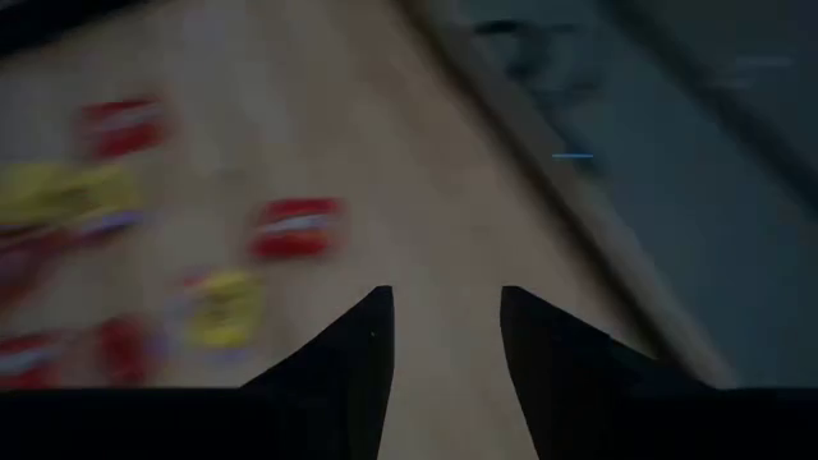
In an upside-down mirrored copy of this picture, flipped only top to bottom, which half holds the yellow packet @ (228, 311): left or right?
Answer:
left
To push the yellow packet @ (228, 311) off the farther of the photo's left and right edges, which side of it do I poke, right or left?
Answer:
left
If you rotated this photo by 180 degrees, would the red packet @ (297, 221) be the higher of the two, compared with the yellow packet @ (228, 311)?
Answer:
no
